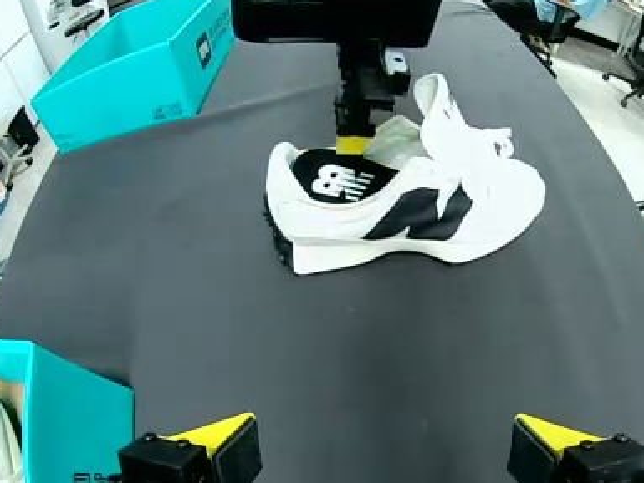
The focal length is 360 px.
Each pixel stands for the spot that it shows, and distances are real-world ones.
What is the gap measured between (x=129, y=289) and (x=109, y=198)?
0.165 meters

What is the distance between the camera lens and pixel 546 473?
5.9 centimetres

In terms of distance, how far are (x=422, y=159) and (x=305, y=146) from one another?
206mm

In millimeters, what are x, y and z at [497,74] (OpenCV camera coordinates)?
(309, -327, 552)

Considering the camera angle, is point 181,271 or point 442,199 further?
point 181,271

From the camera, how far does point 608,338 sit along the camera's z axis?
0.892ft

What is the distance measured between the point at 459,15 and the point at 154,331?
937mm

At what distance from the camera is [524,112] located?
48.1cm

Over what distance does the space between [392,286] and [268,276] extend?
0.120 m

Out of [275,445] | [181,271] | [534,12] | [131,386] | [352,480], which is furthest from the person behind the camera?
[534,12]

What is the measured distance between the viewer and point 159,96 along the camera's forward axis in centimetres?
46.5

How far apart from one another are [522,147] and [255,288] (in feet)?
1.313

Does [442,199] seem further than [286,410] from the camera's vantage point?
Yes

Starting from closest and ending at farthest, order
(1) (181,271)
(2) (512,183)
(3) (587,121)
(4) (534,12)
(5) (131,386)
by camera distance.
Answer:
1. (5) (131,386)
2. (2) (512,183)
3. (1) (181,271)
4. (4) (534,12)
5. (3) (587,121)

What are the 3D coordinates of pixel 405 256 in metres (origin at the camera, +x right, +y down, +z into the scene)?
(0.083, 0.015, 0.344)

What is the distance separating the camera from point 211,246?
14.56 inches

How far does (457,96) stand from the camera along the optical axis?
503 mm

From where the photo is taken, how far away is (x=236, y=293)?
337 millimetres

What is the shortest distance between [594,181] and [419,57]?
379mm

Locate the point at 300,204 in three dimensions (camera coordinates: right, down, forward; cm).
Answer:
(-1.8, -3.0, 28.7)

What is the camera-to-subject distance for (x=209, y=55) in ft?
1.767

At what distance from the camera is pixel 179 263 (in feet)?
1.187

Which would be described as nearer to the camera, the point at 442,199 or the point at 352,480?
the point at 352,480
